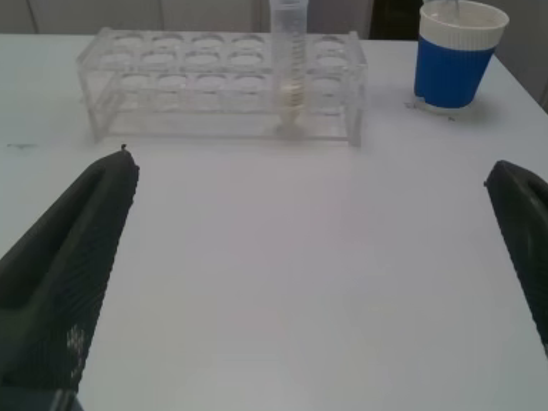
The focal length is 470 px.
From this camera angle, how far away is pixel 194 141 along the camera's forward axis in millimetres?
413

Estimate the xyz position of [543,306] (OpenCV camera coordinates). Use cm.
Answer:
(5.7, 2.1, 9.7)

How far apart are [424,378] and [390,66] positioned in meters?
0.391

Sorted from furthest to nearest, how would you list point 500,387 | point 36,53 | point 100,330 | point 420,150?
point 36,53
point 420,150
point 100,330
point 500,387

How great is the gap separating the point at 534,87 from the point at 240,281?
1619 millimetres

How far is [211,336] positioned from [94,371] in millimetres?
65

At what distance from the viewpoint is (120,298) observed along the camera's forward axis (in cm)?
28.5

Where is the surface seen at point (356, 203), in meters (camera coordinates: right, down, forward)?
(0.063, -0.002, 0.355)

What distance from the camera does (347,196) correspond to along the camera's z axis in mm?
361

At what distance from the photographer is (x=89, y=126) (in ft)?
1.419

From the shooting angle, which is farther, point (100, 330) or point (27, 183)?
point (27, 183)

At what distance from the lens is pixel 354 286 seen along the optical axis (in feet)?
0.968

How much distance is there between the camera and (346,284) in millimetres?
296

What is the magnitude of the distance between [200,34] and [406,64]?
0.829ft

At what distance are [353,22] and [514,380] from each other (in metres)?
1.129

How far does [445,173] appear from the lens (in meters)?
0.385

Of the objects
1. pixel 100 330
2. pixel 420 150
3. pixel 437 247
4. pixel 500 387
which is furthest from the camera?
pixel 420 150

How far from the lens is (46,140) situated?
1.361 feet

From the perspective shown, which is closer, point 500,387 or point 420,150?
point 500,387

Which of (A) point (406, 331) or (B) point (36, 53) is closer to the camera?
(A) point (406, 331)

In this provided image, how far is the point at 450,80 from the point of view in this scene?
431mm

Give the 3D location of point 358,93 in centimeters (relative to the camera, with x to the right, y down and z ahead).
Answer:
(7.1, -9.4, 38.7)
